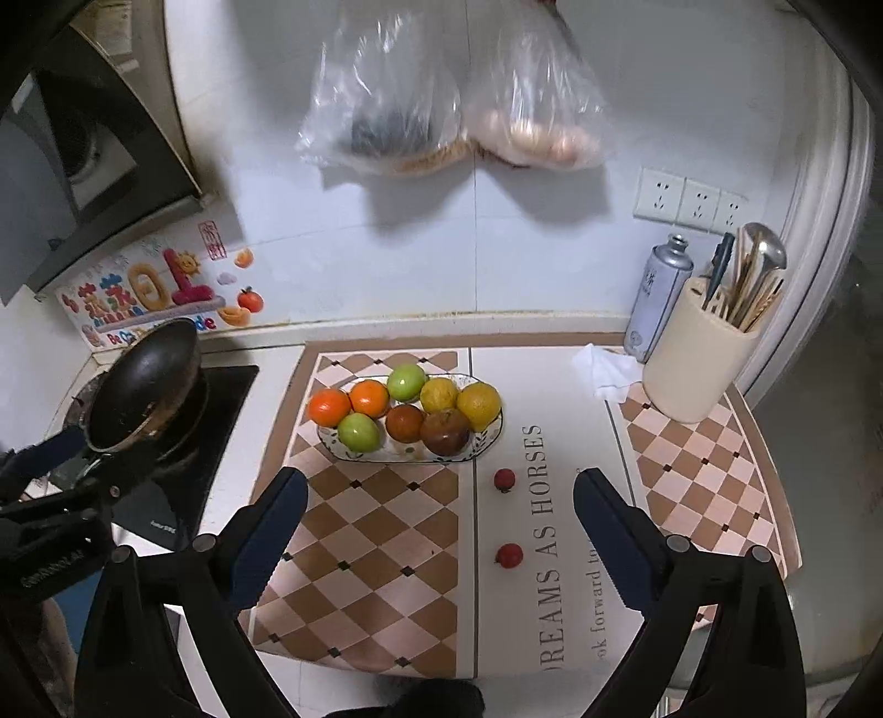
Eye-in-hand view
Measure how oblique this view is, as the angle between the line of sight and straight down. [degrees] 45
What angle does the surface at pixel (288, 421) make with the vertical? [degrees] 90
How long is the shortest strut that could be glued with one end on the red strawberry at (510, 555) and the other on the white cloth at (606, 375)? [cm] 29
